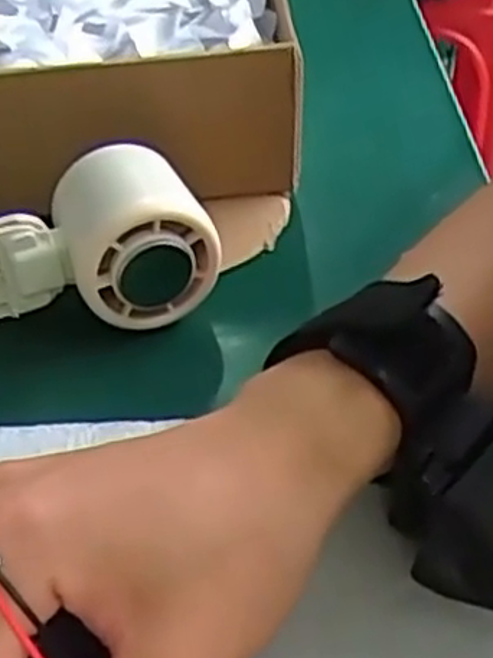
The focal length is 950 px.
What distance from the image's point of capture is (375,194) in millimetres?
452

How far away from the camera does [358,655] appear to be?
0.882ft

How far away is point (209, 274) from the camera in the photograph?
0.373m

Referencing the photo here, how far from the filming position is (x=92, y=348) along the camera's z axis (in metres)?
0.381

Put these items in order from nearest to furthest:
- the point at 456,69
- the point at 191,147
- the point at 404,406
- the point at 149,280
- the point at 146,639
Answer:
the point at 146,639 < the point at 404,406 < the point at 149,280 < the point at 191,147 < the point at 456,69

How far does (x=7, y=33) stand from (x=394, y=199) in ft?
0.636

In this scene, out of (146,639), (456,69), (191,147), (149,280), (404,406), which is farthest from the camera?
(456,69)

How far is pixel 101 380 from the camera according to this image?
378 mm

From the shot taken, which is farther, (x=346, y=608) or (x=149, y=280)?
(x=149, y=280)

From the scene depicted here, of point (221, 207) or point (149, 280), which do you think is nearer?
point (149, 280)

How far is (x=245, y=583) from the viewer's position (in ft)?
0.700

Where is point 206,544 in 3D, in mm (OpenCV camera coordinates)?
(-9, 48, 211)

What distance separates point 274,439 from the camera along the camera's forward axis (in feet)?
0.783

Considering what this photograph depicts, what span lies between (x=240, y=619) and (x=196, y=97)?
251 mm

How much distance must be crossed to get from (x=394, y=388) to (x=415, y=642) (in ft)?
0.248

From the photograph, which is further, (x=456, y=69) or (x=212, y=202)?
(x=456, y=69)

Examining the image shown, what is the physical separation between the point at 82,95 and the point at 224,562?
0.242 m

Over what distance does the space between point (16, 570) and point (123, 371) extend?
183 millimetres

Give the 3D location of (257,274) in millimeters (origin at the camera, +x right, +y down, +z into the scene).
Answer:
(4, -23, 410)

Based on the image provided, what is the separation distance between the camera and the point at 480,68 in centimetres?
145.2

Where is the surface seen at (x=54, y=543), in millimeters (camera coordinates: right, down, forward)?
(-42, 46, 202)

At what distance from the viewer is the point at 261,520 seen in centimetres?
22.1

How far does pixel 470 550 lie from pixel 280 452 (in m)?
0.063
